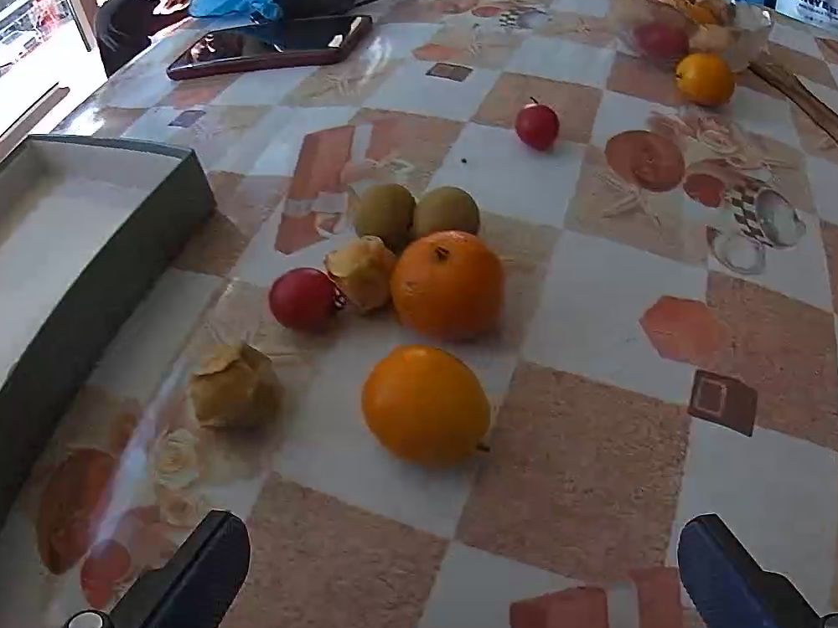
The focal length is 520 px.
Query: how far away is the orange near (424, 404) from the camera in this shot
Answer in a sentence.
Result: That's 14.0 centimeters.
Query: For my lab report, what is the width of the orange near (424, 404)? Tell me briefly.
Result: Somewhere near 3.7 centimeters.
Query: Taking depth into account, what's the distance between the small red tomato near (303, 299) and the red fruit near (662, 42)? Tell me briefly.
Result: Somewhere around 27.5 centimeters.
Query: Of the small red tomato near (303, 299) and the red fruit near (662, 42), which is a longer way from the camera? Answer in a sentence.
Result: The red fruit is further.
